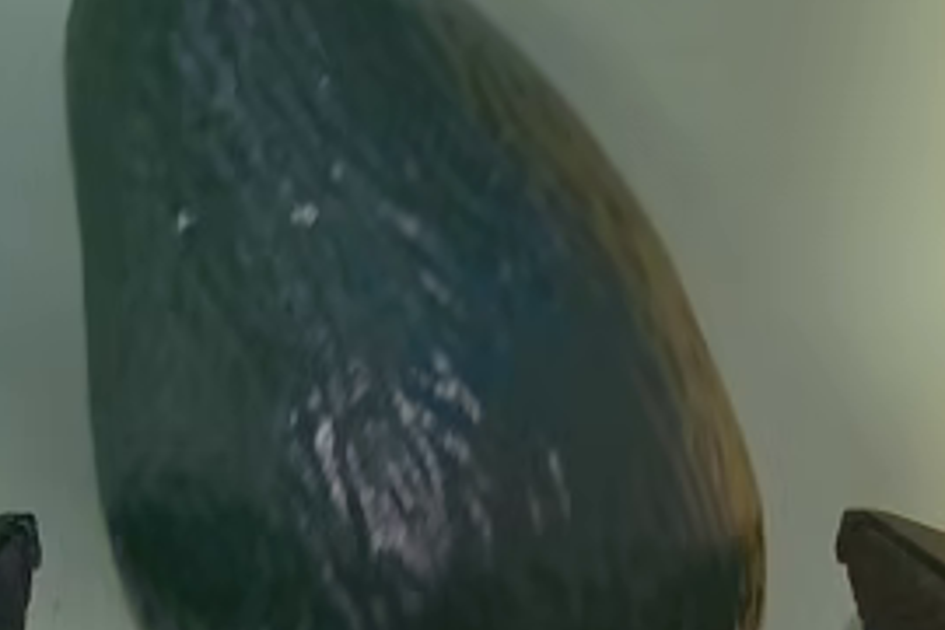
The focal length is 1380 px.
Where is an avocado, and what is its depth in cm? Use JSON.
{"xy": [414, 376], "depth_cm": 10.8}
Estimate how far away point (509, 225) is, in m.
0.110
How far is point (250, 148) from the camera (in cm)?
11.2
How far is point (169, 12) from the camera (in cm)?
11.5
